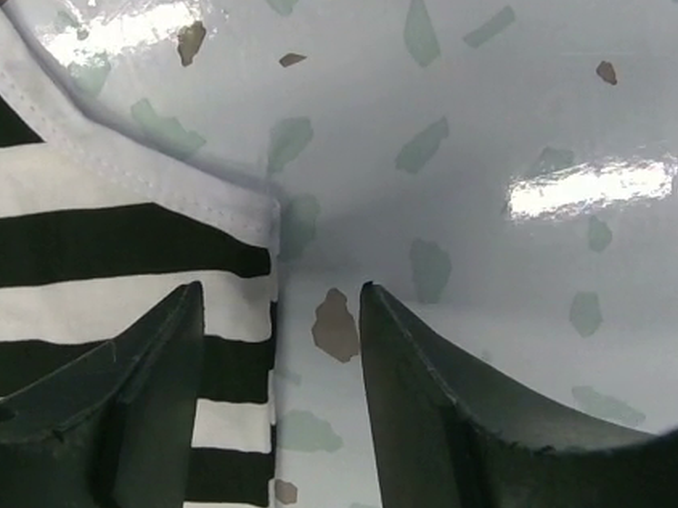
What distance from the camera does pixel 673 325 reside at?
151 millimetres

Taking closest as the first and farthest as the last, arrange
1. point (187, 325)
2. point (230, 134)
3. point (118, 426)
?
1. point (118, 426)
2. point (187, 325)
3. point (230, 134)

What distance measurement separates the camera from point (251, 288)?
0.161 metres

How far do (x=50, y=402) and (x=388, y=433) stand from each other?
0.179ft

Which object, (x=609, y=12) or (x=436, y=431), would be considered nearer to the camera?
(x=436, y=431)

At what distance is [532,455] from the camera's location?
0.046 metres

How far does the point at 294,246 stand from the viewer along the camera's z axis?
6.11 inches

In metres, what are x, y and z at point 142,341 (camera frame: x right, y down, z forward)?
(-0.032, 0.014, 0.103)

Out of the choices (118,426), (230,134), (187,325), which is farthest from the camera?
(230,134)

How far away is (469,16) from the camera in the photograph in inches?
5.07

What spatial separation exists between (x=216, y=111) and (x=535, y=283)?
0.276 ft

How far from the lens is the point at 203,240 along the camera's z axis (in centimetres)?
15.7

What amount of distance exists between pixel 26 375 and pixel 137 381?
0.119 meters

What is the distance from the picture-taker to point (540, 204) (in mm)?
143

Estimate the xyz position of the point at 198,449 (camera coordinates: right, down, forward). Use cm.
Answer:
(-4.2, 5.7, 18.6)

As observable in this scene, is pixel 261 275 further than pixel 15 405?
Yes

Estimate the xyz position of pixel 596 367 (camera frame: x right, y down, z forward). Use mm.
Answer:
(62, 27, 158)

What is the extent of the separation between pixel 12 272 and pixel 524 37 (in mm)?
143

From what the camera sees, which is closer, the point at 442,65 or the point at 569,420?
the point at 569,420

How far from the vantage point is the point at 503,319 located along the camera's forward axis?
0.156 m

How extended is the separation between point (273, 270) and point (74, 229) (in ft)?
0.178

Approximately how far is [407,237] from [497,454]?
0.099 m

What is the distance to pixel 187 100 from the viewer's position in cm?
14.3
